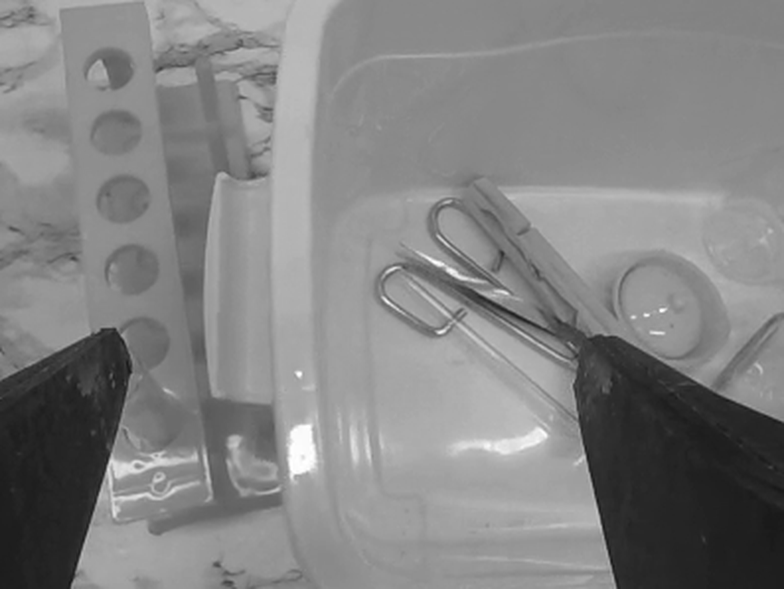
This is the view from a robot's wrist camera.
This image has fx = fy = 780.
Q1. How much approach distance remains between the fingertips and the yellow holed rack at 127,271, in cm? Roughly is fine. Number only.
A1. 12

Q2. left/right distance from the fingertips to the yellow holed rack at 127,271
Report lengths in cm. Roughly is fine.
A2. 10 to the left

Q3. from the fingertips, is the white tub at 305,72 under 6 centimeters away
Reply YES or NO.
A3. NO

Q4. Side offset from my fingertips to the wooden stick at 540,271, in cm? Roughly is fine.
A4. 9 to the right

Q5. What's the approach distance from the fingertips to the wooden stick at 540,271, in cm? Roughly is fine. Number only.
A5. 18

